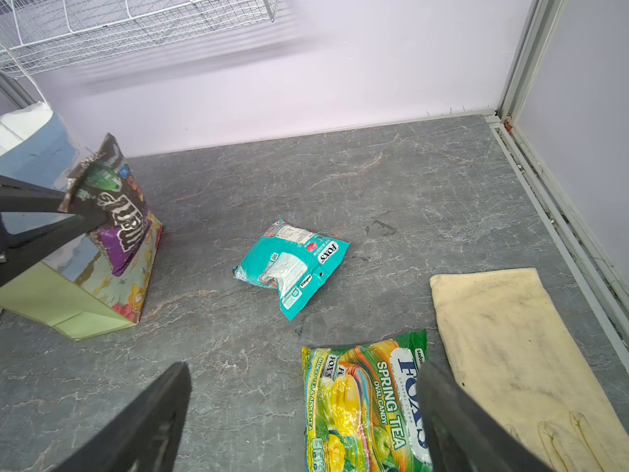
If grasping right here misses the cream glove seen at 503,346, was the gripper too far to the left or right in the camera view?
left

In the picture, if the cream glove seen at 503,346 slid a little to the left, would the sideways gap between the cream glove seen at 503,346 and the yellow-green packet seen at 363,403 widen?
no

